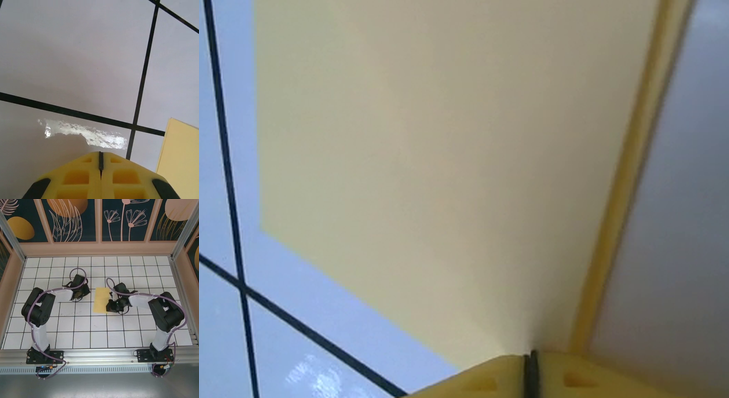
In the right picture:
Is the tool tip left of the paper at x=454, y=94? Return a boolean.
False
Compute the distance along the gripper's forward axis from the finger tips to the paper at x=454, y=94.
Approx. 22 millimetres
